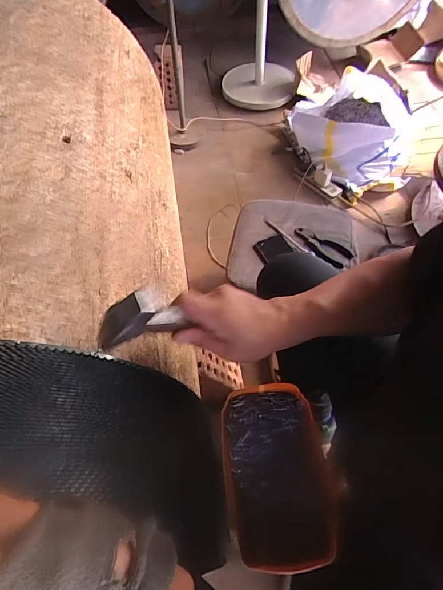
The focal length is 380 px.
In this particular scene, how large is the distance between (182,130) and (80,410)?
4.266 feet

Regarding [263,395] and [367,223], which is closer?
[263,395]

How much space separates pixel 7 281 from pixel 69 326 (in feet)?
0.228

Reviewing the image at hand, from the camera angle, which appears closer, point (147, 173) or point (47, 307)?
point (47, 307)

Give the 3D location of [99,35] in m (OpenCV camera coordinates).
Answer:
(-0.223, -0.475, 0.693)

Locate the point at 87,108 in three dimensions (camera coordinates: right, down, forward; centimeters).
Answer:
(-19.6, -27.3, 55.4)

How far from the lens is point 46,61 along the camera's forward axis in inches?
21.85

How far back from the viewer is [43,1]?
2.096ft

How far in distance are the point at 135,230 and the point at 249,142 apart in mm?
1076

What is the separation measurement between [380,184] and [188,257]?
26.45 inches

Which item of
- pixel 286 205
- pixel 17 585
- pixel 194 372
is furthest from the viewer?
pixel 286 205

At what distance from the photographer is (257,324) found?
0.405 m

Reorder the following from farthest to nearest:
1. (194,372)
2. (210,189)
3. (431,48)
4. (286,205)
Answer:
1. (431,48)
2. (210,189)
3. (286,205)
4. (194,372)

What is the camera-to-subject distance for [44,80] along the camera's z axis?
0.534m

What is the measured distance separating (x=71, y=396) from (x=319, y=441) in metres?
0.346

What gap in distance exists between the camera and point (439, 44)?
1561mm

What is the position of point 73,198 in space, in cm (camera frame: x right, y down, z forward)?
(-17.6, -11.5, 44.9)

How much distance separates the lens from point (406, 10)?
58.94 inches

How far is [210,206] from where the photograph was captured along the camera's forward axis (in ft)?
4.122

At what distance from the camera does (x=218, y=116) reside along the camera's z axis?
4.897 ft

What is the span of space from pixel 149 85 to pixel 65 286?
0.588 meters

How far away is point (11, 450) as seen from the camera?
0.922 ft

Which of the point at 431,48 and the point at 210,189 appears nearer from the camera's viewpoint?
the point at 210,189
